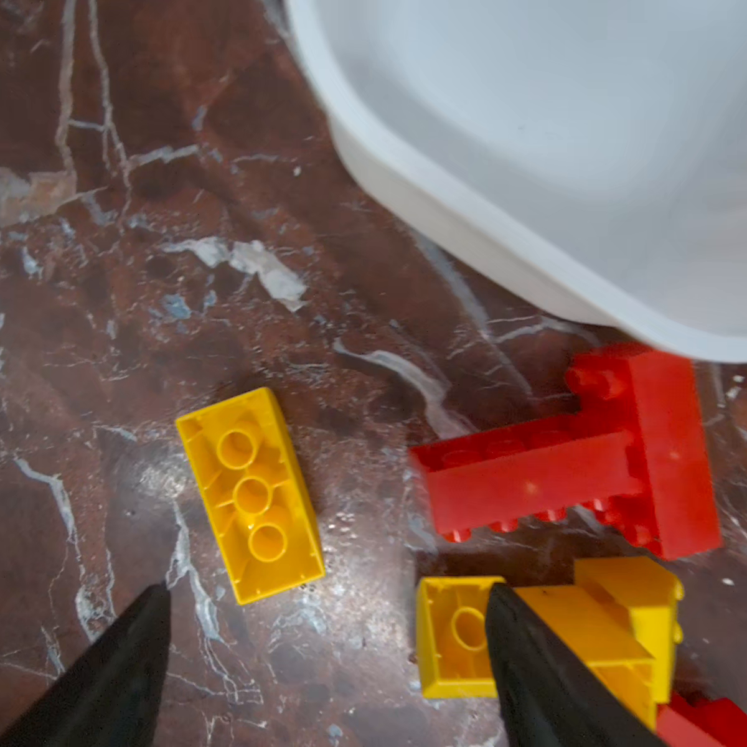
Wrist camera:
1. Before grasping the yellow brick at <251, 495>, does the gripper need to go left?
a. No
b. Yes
b
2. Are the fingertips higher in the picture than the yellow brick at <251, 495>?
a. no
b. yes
a
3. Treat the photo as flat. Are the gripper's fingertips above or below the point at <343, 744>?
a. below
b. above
b
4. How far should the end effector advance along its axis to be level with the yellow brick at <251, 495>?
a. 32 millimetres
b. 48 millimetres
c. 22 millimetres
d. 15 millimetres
b
